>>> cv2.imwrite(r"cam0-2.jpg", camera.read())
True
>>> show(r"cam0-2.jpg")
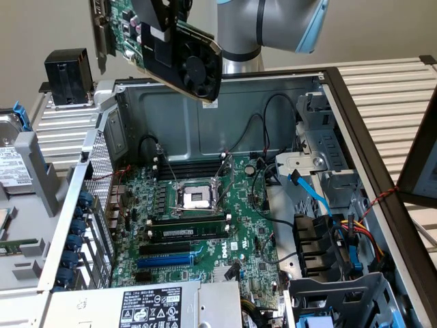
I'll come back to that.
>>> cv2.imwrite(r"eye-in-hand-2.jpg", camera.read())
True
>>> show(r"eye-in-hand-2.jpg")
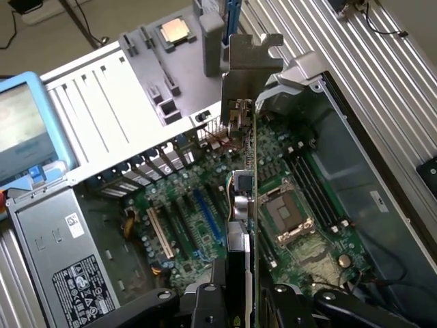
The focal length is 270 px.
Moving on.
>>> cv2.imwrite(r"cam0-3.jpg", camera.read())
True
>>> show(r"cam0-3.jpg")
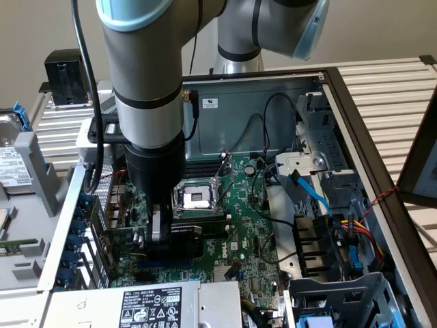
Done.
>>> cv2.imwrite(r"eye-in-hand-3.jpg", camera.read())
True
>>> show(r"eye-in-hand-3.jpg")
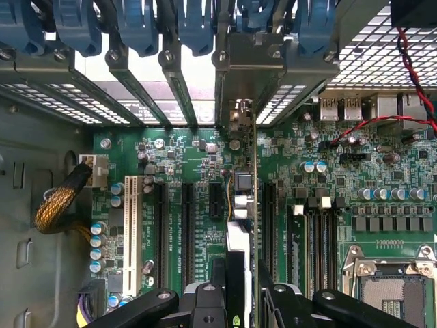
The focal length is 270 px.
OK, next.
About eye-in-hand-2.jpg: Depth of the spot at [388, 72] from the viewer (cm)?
Roughly 52.6 cm
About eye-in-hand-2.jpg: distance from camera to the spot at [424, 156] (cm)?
Roughly 49.8 cm
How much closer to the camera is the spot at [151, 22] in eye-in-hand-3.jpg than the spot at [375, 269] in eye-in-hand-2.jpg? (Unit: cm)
34.3 cm
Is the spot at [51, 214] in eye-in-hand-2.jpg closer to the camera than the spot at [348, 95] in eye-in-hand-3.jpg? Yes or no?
No
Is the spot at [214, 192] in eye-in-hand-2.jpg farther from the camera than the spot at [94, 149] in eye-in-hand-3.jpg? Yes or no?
Yes
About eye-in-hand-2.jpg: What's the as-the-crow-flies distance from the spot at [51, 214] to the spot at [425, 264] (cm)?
Roughly 42.9 cm
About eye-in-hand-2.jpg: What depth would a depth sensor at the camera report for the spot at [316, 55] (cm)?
Roughly 34.0 cm
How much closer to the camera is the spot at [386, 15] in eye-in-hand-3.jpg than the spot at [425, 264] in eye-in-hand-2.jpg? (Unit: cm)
20.4 cm
